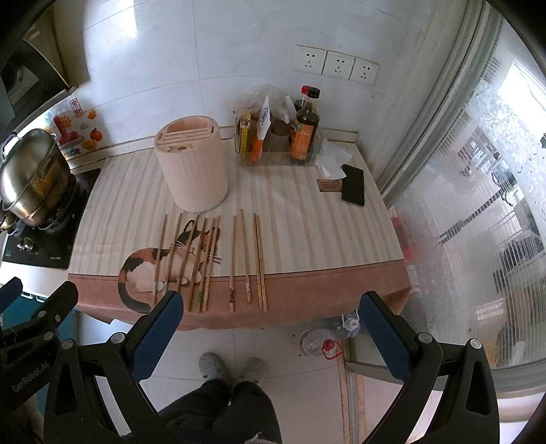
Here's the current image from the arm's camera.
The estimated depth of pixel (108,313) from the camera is 40 centimetres.
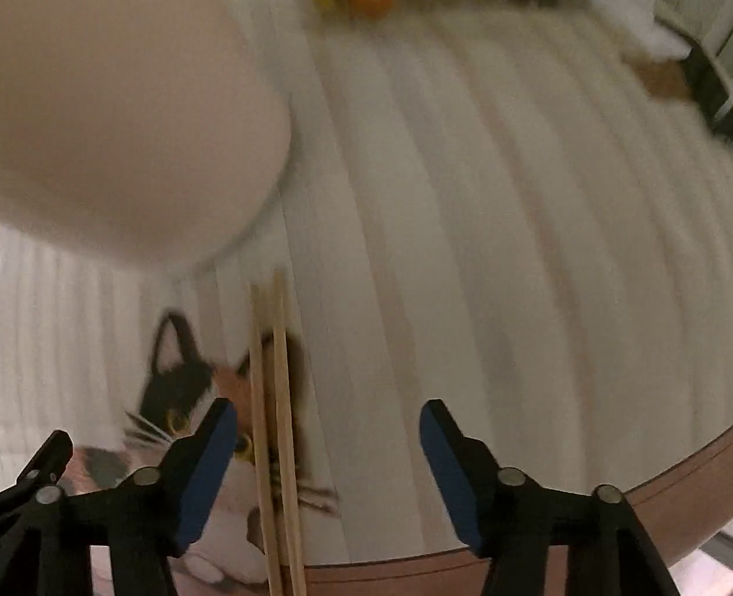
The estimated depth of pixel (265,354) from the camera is 17 centimetres.
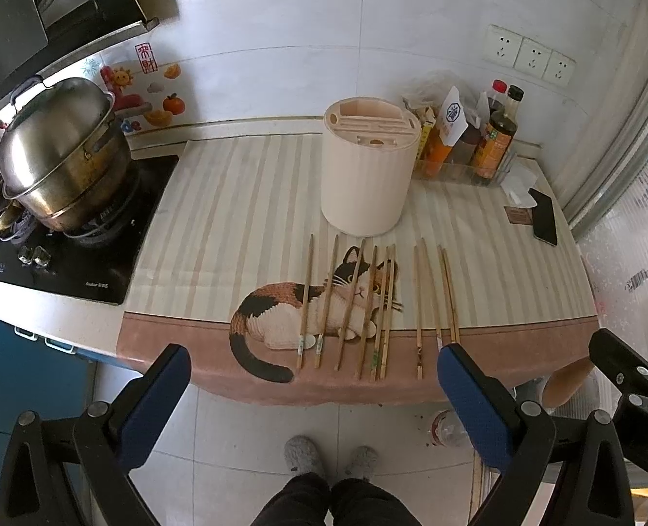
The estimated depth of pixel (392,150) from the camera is 36 centimetres.
